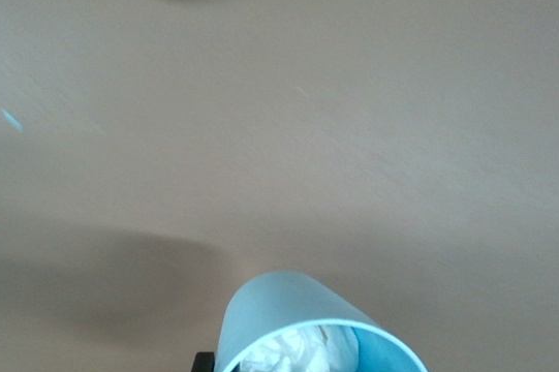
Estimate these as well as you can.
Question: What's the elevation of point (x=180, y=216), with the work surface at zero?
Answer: 0.0 cm.

